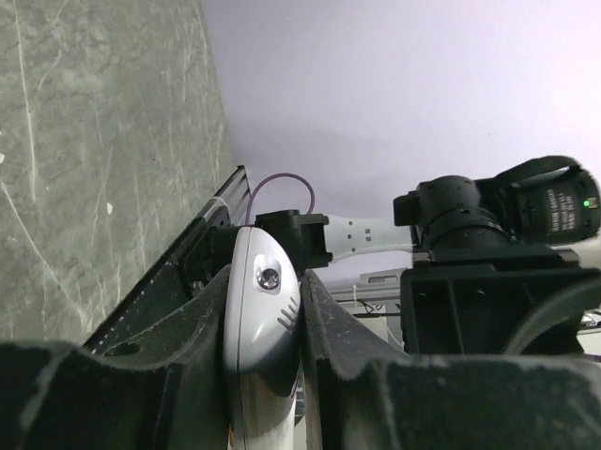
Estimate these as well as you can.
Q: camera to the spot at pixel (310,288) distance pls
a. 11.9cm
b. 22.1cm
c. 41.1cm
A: a
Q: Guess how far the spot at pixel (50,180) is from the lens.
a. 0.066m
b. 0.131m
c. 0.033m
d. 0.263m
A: d
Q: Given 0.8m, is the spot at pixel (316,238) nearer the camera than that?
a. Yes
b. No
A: a
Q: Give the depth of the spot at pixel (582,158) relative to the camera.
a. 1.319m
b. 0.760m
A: b
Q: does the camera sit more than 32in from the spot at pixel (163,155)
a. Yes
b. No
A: b
